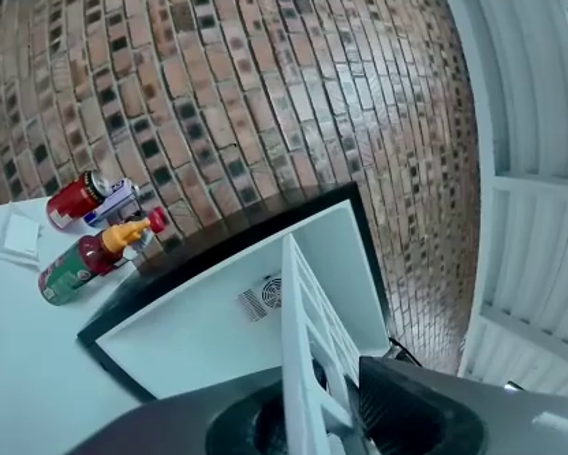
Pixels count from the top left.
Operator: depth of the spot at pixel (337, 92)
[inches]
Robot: It's 23.9in away.
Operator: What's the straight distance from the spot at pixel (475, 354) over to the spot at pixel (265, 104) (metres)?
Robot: They're about 3.532m apart.
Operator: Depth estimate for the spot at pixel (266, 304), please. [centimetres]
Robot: Estimated at 50.3cm.
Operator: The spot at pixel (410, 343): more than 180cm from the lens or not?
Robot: no
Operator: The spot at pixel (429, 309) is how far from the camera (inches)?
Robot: That's 39.2in.
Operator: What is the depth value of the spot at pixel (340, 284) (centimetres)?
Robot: Approximately 45.8cm.
